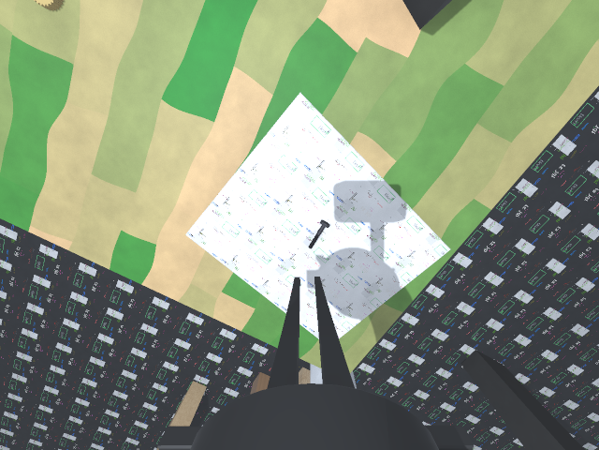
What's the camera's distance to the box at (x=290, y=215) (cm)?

About 25 cm.

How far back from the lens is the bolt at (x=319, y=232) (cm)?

About 25 cm.

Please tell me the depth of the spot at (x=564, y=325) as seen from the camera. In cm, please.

About 131 cm.

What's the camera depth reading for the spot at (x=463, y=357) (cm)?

About 141 cm.

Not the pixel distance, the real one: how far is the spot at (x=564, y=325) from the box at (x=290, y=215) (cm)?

About 205 cm.

